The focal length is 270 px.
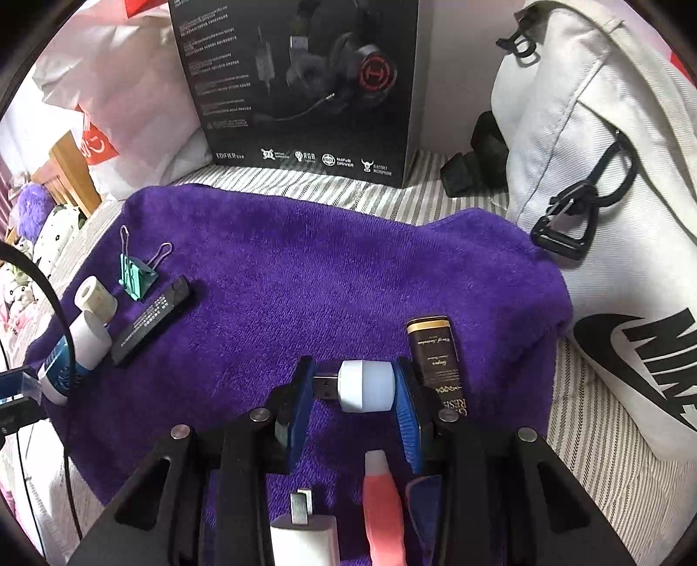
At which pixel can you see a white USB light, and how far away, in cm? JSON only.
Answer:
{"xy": [366, 385], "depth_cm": 10.4}

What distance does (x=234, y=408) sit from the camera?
0.388 feet

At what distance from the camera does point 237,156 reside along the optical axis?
0.23 meters

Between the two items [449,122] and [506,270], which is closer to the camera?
[506,270]

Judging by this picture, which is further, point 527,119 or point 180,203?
point 180,203

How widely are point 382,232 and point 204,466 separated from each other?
0.13m

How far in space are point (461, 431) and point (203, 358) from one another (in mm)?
134

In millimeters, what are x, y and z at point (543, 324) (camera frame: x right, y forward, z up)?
(88, 102, -13)

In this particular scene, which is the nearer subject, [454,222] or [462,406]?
[462,406]

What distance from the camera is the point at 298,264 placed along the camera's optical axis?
16.0 cm

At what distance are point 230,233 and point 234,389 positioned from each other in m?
0.10

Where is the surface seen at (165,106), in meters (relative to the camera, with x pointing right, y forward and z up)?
(-0.186, 0.161, 0.186)

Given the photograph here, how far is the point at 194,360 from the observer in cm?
13.1

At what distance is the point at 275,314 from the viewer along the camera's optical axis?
0.15 m

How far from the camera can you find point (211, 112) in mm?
183

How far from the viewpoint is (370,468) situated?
0.316 feet

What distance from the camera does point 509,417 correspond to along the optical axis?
0.329 ft
